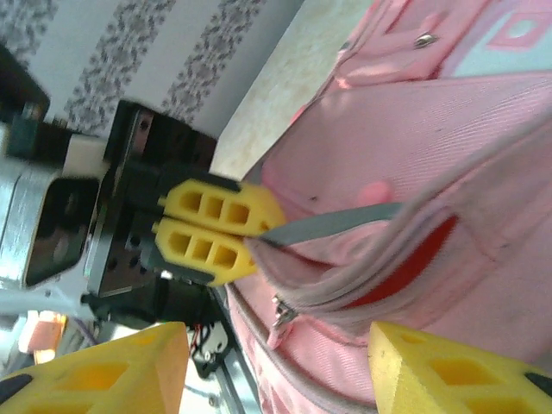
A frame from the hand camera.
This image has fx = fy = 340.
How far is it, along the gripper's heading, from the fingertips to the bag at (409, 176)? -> 7.1 cm.
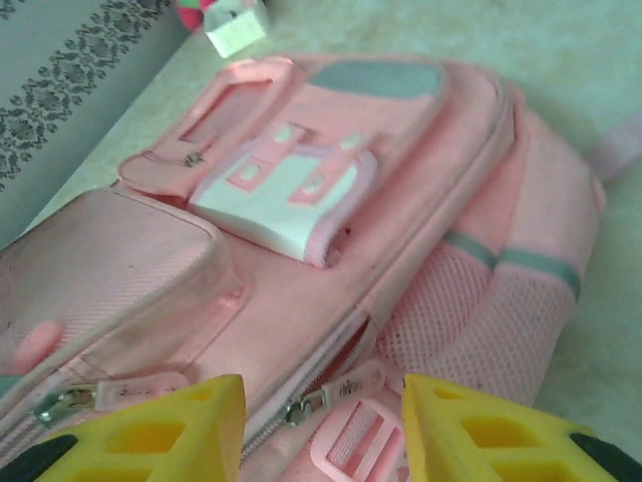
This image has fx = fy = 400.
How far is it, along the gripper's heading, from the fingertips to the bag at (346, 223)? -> 11.5 cm.
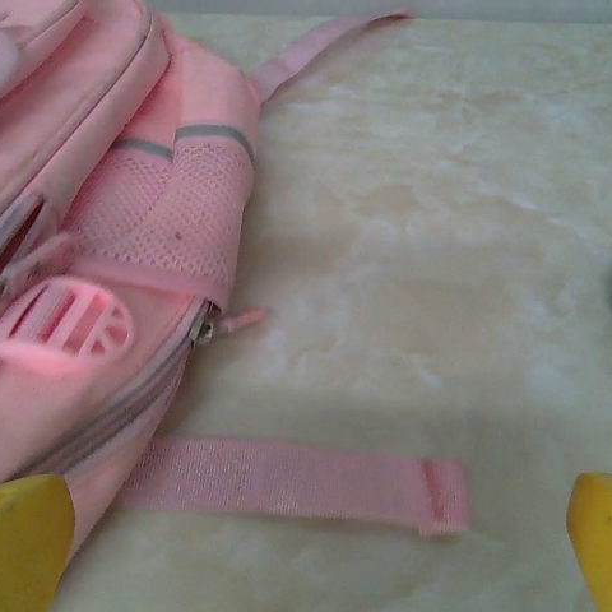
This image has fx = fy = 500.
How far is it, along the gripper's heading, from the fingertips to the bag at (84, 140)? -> 14.5 cm.
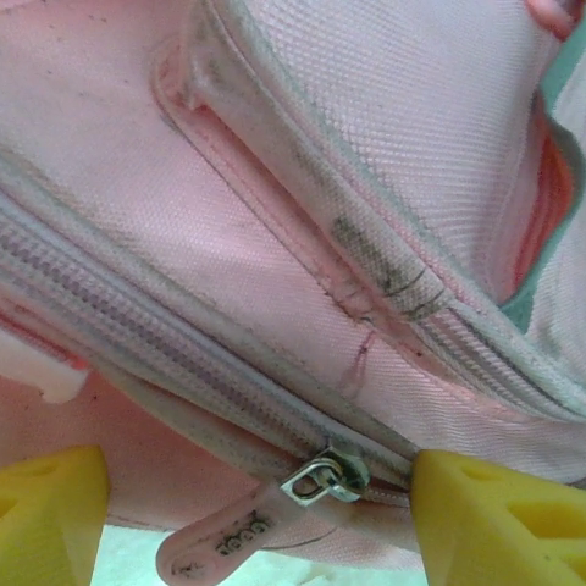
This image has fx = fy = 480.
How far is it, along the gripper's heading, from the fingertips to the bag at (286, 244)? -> 2.2 cm.
